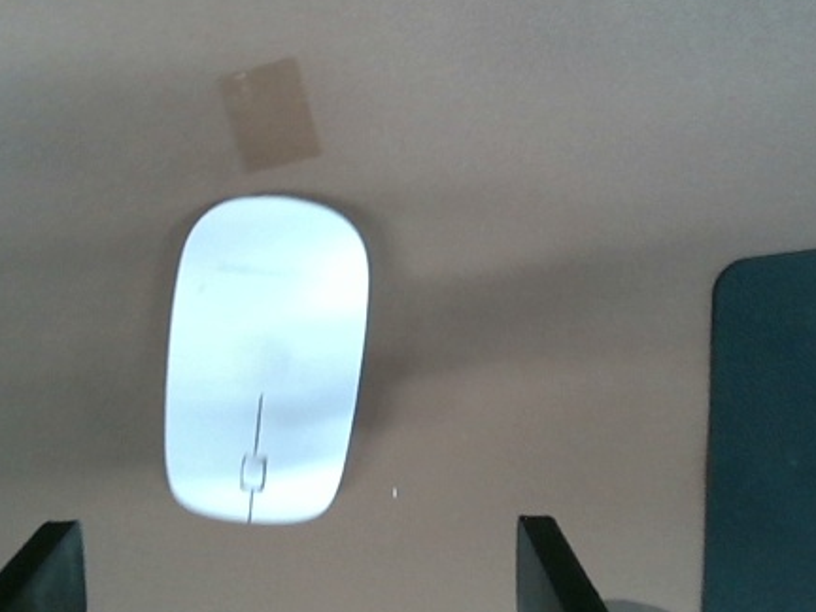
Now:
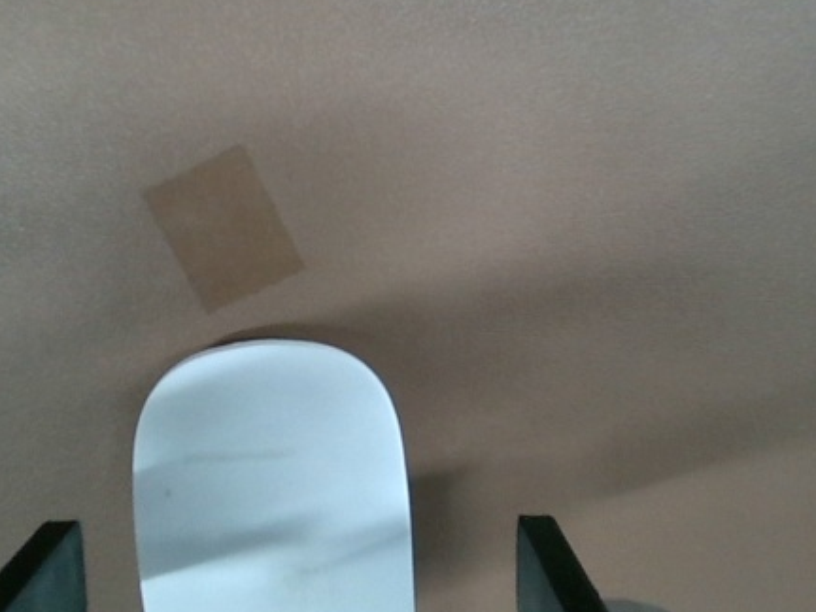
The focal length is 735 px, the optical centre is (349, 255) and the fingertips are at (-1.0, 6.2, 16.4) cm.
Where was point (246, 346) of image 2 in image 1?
[271, 199]
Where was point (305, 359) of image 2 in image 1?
[311, 215]
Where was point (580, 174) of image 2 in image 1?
[522, 124]
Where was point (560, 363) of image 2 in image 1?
[484, 253]
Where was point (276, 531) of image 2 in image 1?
[272, 329]
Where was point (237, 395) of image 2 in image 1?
[260, 230]
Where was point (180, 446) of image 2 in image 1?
[215, 258]
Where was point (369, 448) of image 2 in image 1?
[346, 283]
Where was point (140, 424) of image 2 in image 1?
[189, 238]
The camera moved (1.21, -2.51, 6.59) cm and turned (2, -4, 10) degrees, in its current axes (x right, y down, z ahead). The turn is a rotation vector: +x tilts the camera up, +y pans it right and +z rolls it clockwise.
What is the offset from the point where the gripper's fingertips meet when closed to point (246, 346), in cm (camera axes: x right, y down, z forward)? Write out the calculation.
In image 1: (271, 199)
Lens distortion: small
Without the rotation = (271, 199) rotated by (-2, 4, -10) degrees = (316, 235)
Parallax in y = 235 − 346 = -111 px
Pixels from centre = 235 − 255 = -20 px
Depth = (focal length × move down − pixels from centre × move ahead) ÷ parallax = (735 × (-2.51) − (-20) × 6.59) ÷ (-111) = (-1844.85 − (-131.8)) ÷ (-111) = -1713.05 ÷ (-111) = 15.4 cm
Right of the camera = (x − centre x) × depth ÷ focal length = (246 − 349) × 15.4 ÷ 735 = -2.2 cm
Down from the camera = (y − centre y) × depth ÷ focal length = (346 − 255) × 15.4 ÷ 735 = 1.9 cm
Offset = (right, down, depth) − fingertips = (-2.2, 1.9, 15.4) − (-1.0, 6.2, 16.4) = (-1.2, -4.3, -1.0) cm
Is that point where the fingertips would close? no
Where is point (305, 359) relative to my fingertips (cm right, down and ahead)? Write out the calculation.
In image 1: (311, 215)
Lens distortion: small
Without the rotation = (311, 215) rotated by (-2, 4, -10) degrees = (358, 243)
Parallax in y = 243 − 359 = -116 px
Pixels from centre = 243 − 255 = -12 px
Depth = (focal length × move down − pixels from centre × move ahead) ÷ parallax = (735 × (-2.51) − (-12) × 6.59) ÷ (-116) = (-1844.85 − (-79.08)) ÷ (-116) = -1765.77 ÷ (-116) = 15.2 cm
Right of the camera = (x − centre x) × depth ÷ focal length = (305 − 349) × 15.2 ÷ 735 = -0.9 cm
Down from the camera = (y − centre y) × depth ÷ focal length = (359 − 255) × 15.2 ÷ 735 = 2.2 cm
Offset = (right, down, depth) − fingertips = (-0.9, 2.2, 15.2) − (-1.0, 6.2, 16.4) = (0.1, -4.0, -1.2) cm
Is that point where the fingertips would close? no
